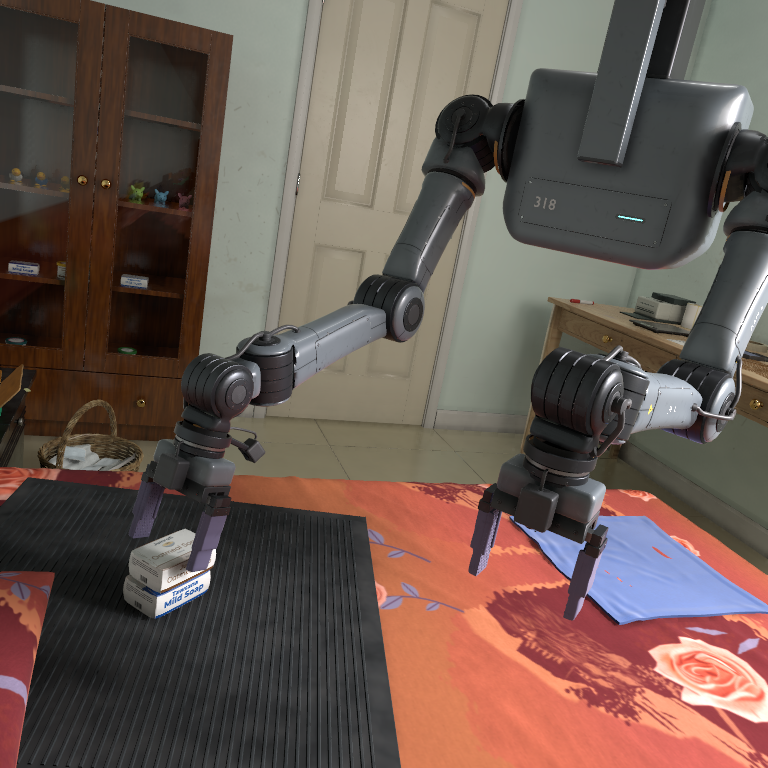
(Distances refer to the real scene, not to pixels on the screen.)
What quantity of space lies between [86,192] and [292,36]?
3.414 feet

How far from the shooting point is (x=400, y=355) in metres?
3.314

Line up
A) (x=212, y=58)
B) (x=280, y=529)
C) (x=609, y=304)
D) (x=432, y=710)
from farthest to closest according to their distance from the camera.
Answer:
(x=609, y=304) → (x=212, y=58) → (x=280, y=529) → (x=432, y=710)

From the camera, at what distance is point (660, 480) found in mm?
3267

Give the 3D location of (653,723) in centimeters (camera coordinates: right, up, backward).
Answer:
(32.5, -41.0, -83.8)

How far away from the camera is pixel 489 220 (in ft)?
10.584

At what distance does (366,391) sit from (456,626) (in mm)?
2387

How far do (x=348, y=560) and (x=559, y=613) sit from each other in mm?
325

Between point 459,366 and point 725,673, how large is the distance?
2.516m

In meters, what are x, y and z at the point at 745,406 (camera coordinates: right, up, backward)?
(1.126, -0.070, -2.161)

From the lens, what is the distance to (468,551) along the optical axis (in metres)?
1.165

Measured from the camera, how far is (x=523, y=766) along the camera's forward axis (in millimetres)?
737

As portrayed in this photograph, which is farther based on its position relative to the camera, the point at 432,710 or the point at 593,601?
the point at 593,601

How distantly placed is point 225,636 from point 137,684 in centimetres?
12.3

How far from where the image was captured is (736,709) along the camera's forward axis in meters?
0.890

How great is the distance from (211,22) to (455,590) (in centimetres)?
243.1

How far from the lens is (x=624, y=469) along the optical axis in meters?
3.403

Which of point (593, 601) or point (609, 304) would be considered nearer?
point (593, 601)

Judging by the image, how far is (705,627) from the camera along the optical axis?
1.067 m

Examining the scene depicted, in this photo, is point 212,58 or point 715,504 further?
point 715,504

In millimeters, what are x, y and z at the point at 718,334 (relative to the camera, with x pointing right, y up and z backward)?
(439, 65, -911)

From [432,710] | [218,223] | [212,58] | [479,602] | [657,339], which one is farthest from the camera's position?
[218,223]

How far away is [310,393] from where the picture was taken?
323.2cm
